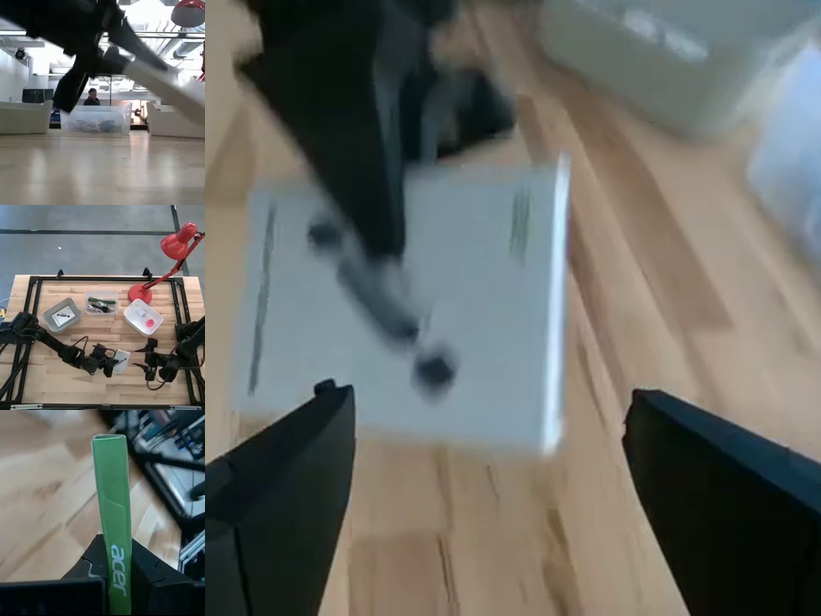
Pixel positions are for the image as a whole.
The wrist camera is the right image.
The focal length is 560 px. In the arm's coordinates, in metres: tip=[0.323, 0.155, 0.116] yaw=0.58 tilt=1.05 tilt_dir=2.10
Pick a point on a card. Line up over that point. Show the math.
Card: pixel (401, 306)
Where the gripper would land: (437, 578)
Gap right in the picture ~ -0.020 m
Gap up in the picture ~ 0.053 m
Picture right, in the arm's axes = (cos(yaw), sin(yaw)) = (cos(0.58), sin(0.58)) = (0.836, 0.548)
Picture up, in the arm's axes = (-sin(yaw), cos(yaw)) = (-0.548, 0.836)
Move = gap right * picture right + gap up * picture up = -0.020 * (0.836, 0.548) + 0.053 * (-0.548, 0.836) = (-0.046, 0.033) m
Target = tip + move = (0.323, 0.155) + (-0.046, 0.033) = (0.277, 0.188) m
Length of the move = sqrt((-0.046)**2 + 0.033**2) = 0.057 m
Lined up already (within 0.02 m)? 0.057 >= 0.02, so no
